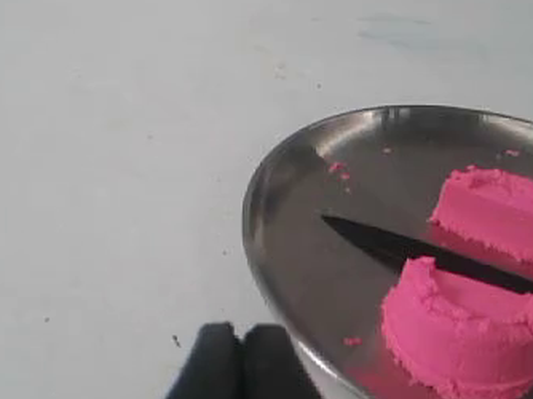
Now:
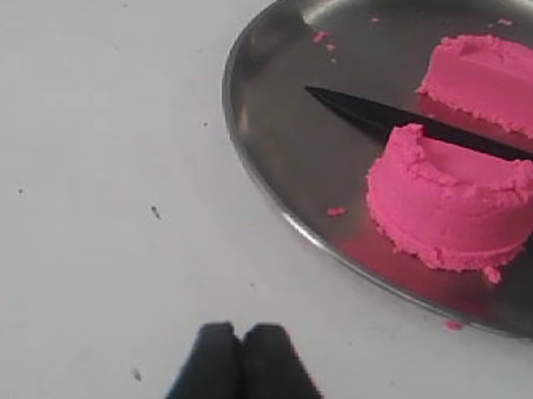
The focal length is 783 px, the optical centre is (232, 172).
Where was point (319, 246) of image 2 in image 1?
[335, 377]
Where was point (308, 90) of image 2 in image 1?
[324, 219]
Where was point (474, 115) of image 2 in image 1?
[485, 245]
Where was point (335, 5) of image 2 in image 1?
[349, 137]
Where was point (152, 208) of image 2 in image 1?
[173, 337]
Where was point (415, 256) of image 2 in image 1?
[431, 388]
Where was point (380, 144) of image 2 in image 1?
[394, 274]
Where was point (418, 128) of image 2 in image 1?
[431, 261]
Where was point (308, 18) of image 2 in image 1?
[322, 150]
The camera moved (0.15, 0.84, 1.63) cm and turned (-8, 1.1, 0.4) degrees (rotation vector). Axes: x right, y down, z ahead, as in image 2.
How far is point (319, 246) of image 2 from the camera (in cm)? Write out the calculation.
Match in image 1: (335, 377)
Lens distortion: small
Without the rotation = (335, 377) rotated by (8, -1.1, -0.4) degrees = (318, 263)
Shift in y = 263 - 246 = 17 px
Pixels from centre = 263 - 172 = 91 px
Depth = (focal length × move down - pixels from centre × move ahead) / shift = (783 × 0.84 - 91 × 1.63) / 17 = (657.72 - 148.33) / 17 = 509.39 / 17 = 30.0 cm
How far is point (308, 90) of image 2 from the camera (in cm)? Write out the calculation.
Match in image 1: (324, 219)
Lens distortion: small
Without the rotation = (324, 219) rotated by (8, -1.1, -0.4) degrees = (309, 109)
Shift in y = 109 - 90 = 19 px
Pixels from centre = 109 - 172 = -63 px
Depth = (focal length × move down - pixels from centre × move ahead) / shift = (783 × 0.84 - (-63) × 1.63) / 19 = (657.72 - (-102.69)) / 19 = 760.41 / 19 = 40.0 cm
